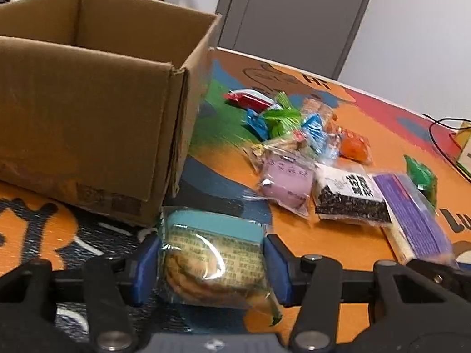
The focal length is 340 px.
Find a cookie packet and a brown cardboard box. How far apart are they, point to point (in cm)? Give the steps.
Cookie packet: pixel (210, 255), depth ≈ 13.6 cm
Brown cardboard box: pixel (71, 96), depth ≈ 14.8 cm
Difference across the image ≈ 9.5 cm
Depth difference = 14.8 − 13.6 = 1.2 cm
Total distance = √(difference across the image² + depth difference²) = √(9.5² + 1.2²) = 9.6 cm
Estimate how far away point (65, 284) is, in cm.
9.2
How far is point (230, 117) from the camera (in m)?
0.358
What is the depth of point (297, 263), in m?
0.107
